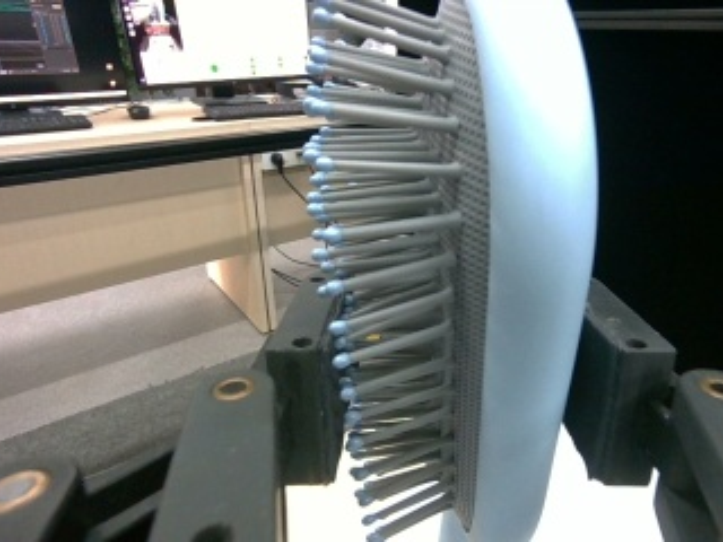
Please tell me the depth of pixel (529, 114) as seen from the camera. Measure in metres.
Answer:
The z-distance from the camera to pixel (529, 114) is 0.060 metres.
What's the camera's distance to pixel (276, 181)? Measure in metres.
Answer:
Pixel (276, 181) lies at roughly 1.622 metres from the camera.
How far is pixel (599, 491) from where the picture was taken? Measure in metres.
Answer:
Pixel (599, 491) has a depth from the camera of 0.386 metres.
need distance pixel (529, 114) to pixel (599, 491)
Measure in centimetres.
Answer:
Pixel (529, 114) and pixel (599, 491) sit about 42.1 centimetres from each other.
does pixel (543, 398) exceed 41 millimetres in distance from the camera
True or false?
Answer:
true
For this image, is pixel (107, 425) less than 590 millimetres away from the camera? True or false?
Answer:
false
